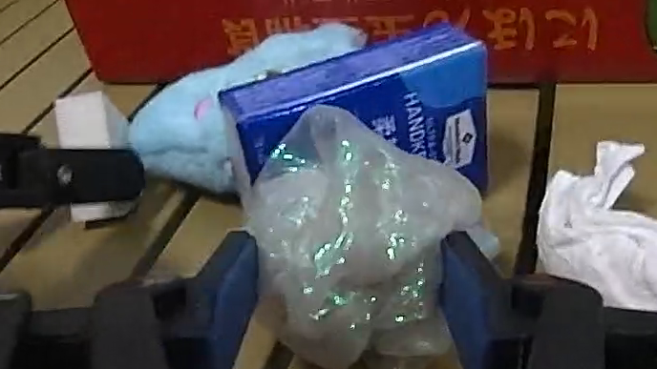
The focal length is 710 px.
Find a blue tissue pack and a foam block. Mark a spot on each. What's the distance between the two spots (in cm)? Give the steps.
Blue tissue pack: at (375, 98), depth ≈ 18.5 cm
Foam block: at (89, 122), depth ≈ 23.3 cm
Gap across the image ≈ 9.6 cm
Depth gap = 23.3 - 18.5 = 4.8 cm
Total distance = sqrt(gap across the image^2 + depth gap^2) = sqrt(9.6^2 + 4.8^2) = 10.7 cm
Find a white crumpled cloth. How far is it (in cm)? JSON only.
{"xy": [623, 227], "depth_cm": 16.0}
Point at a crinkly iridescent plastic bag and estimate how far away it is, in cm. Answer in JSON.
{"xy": [347, 232], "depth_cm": 13.1}
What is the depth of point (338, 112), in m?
0.145
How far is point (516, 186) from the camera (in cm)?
21.9
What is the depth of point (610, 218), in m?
0.164
